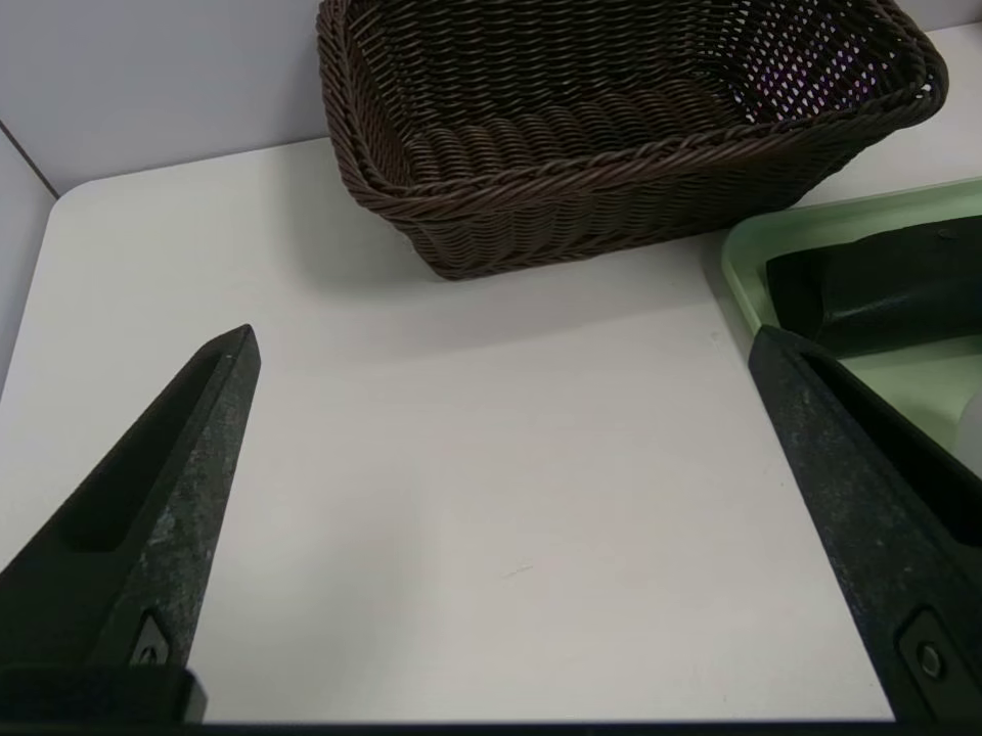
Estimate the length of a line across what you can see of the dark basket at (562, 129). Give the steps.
Physical size ≈ 26.6 cm
Edges: (331, 139), (881, 139)
Size in the image = 881 - 331 = 550 px
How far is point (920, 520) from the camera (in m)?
0.076
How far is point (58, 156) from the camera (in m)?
0.467
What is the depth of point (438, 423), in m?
0.350
